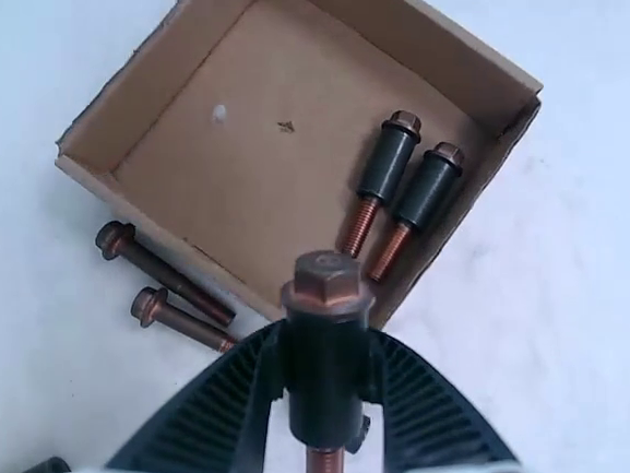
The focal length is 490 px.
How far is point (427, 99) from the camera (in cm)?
26.8
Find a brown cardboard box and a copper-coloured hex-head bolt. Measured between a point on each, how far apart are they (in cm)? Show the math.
Brown cardboard box: at (240, 193), depth ≈ 26.1 cm
Copper-coloured hex-head bolt: at (151, 306), depth ≈ 23.4 cm
Offset in the image plane ≈ 6.8 cm
Depth offset = 26.1 − 23.4 = 2.7 cm
Straight-line distance = √(offset in the image plane² + depth offset²) = √(6.8² + 2.7²) = 7.3 cm
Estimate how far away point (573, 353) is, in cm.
24.0
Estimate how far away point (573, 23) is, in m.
0.28
